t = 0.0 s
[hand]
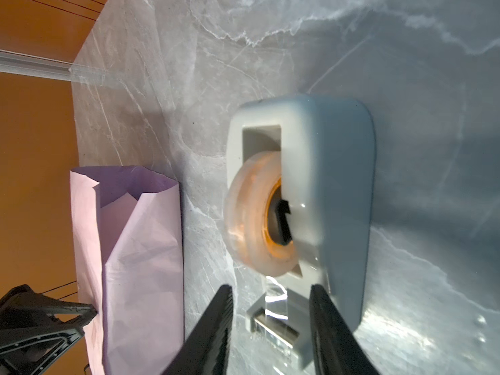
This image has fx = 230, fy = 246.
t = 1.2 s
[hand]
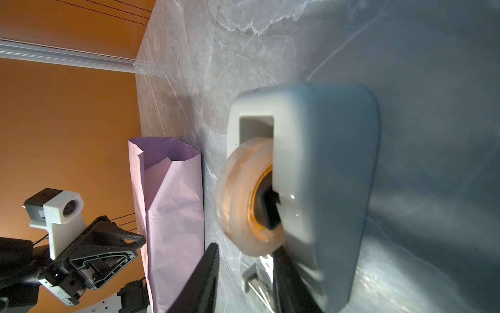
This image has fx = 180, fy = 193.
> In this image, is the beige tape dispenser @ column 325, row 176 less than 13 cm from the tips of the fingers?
yep
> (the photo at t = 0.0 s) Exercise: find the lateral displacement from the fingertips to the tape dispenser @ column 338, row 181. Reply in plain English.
The left/right displacement of the tape dispenser @ column 338, row 181 relative to the tool tip is 2.8 cm to the right.
